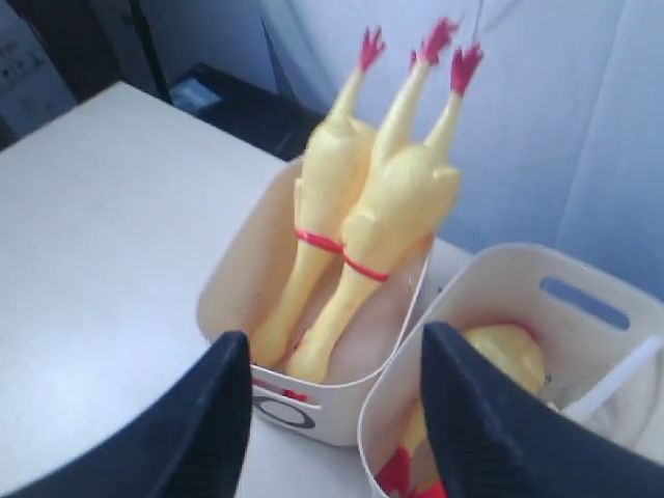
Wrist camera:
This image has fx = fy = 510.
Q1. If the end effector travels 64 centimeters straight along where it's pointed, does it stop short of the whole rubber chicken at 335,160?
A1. No.

